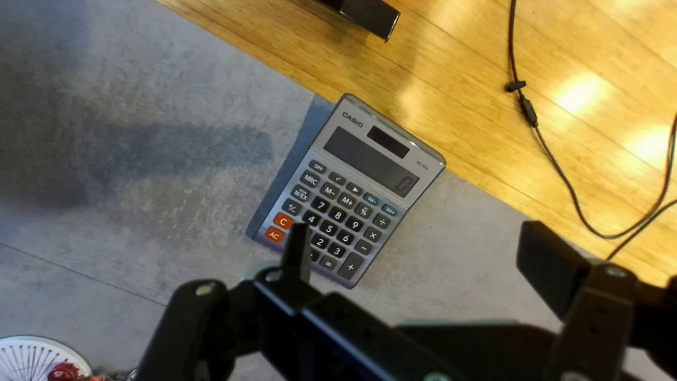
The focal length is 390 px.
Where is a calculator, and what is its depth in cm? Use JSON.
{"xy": [364, 153], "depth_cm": 31.6}
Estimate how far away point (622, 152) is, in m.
0.38
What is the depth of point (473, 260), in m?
0.38
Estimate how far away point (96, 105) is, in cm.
29.4
